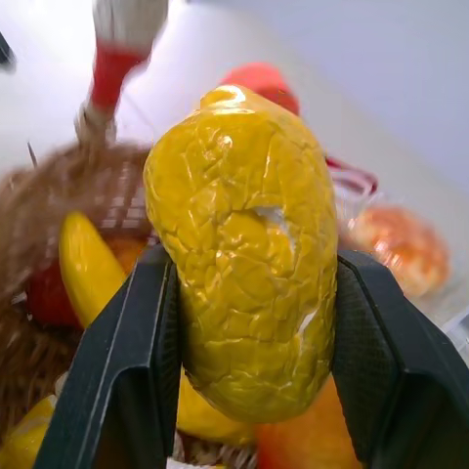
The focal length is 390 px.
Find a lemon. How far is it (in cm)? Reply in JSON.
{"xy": [239, 258], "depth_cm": 7.1}
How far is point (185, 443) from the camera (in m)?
0.171
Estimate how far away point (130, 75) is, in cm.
13.3
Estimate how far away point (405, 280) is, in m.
0.329
